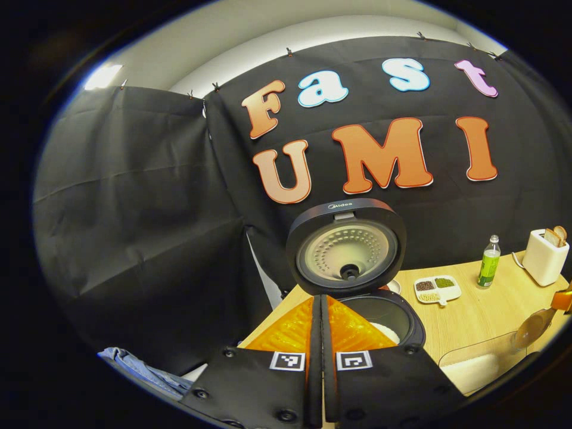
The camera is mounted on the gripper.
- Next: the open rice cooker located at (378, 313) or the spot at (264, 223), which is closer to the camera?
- The open rice cooker located at (378, 313).
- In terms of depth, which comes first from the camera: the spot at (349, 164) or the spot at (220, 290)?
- The spot at (349, 164).
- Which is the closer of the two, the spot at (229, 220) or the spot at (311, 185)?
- The spot at (311, 185).
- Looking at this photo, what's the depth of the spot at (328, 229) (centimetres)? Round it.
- 31 centimetres.
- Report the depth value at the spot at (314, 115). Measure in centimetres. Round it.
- 73 centimetres.
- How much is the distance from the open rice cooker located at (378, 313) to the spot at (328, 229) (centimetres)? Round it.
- 28 centimetres.
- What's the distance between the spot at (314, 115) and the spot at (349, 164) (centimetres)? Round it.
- 30 centimetres.
